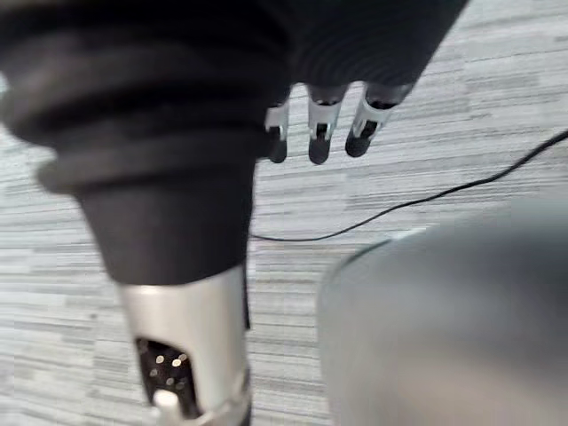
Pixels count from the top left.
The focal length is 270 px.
**in the picture how much farther away pixel x=540, y=57 is than pixel x=389, y=382
No need to be exact.**
17 in

**in the picture how much farther away pixel x=311, y=390 is than pixel x=422, y=242
No need to be exact.**
17 in

**in the picture how much farther away pixel x=322, y=206 is than pixel x=356, y=280
No need to be exact.**
19 in

**depth of pixel x=505, y=292
No need to be exact.**
3 in

